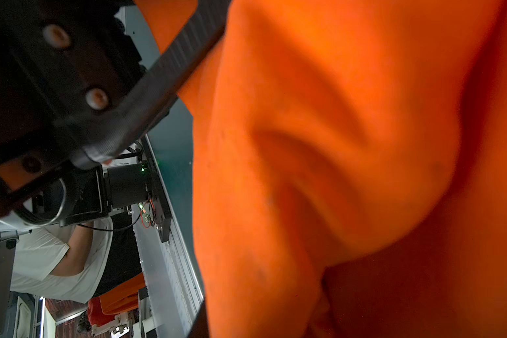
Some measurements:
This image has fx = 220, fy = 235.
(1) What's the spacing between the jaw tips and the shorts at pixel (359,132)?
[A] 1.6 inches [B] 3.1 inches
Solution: B
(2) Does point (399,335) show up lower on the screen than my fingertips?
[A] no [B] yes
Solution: B
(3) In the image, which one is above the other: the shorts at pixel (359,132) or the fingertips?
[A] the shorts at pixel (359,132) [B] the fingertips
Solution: A
